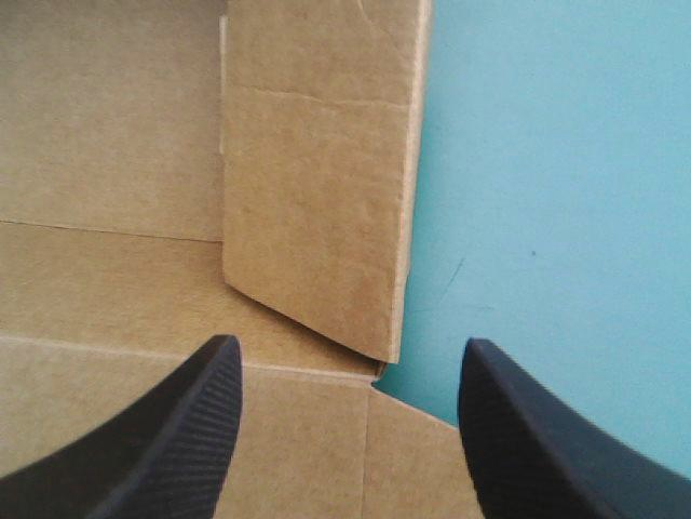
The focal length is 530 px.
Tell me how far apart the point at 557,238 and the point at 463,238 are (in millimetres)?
48

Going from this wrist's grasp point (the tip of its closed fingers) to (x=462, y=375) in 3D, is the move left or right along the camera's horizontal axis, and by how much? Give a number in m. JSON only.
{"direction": "right", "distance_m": 0.025}

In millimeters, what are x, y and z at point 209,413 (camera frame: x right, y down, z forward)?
(-24, 33, 98)

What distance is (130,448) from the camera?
0.075m

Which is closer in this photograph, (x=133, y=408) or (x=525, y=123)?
(x=133, y=408)

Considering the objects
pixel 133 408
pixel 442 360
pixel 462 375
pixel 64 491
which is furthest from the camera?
pixel 442 360

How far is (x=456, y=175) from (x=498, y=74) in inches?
2.79

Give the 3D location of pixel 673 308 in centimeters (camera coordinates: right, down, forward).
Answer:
(15.8, 3.5, 25.8)

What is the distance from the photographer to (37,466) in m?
0.070

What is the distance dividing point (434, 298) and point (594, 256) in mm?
83

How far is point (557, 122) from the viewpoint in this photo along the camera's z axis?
0.971 ft

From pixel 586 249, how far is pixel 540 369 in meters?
0.067

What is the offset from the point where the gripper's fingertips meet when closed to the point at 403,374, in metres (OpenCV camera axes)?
(0.027, 0.036, 0.138)

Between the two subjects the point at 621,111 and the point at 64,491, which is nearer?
the point at 64,491

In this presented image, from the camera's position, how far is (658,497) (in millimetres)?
64

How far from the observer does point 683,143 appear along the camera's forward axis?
0.935 ft

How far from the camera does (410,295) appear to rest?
27.2 cm

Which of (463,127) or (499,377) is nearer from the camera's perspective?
(499,377)

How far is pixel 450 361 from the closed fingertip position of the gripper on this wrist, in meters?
0.149

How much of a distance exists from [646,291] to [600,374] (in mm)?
48

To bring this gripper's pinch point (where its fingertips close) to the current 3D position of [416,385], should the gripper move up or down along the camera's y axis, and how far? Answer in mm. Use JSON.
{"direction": "down", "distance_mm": 41}

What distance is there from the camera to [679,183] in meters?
0.278

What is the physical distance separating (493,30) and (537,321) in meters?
0.173

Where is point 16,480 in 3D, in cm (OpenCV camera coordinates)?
(-4.0, 3.0, 6.6)

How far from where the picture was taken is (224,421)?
0.353ft

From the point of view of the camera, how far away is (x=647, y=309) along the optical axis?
259 mm

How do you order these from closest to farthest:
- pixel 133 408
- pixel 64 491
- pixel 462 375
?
pixel 64 491 < pixel 133 408 < pixel 462 375
